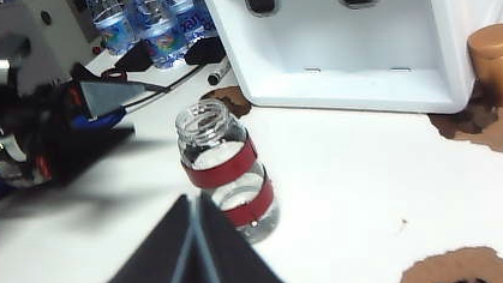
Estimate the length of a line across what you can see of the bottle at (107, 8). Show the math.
Actual span ~ 5.9 cm
Edges: (92, 16), (120, 3)
Span in the image = sqrt((120 - 92)**2 + (16 - 3)**2) = 31 px
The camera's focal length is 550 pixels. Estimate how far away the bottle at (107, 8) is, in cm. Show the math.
Depth = focal length * actual span / span in the image = 550 * 5.9 / 31 = 104.7 cm
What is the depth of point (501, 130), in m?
0.48
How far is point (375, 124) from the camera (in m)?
0.56
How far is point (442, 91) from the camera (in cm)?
52.6
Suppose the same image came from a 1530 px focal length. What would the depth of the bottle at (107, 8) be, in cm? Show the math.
Depth = focal length * actual span / span in the image = 1530 * 5.9 / 31 = 291.2 cm
